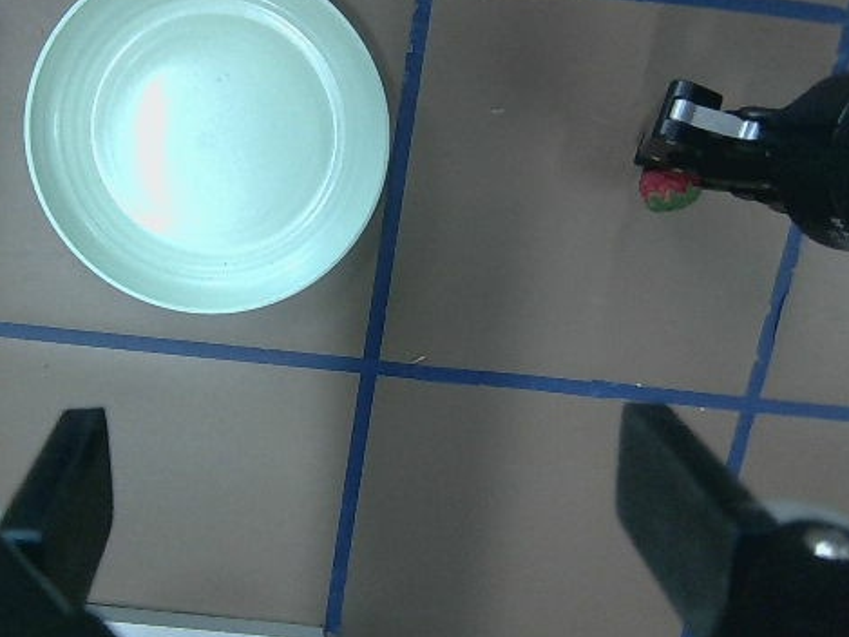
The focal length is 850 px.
how far is the hand from the plate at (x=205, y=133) at the finger tips
[centimeters] Roughly is fine. Answer: 33 cm.
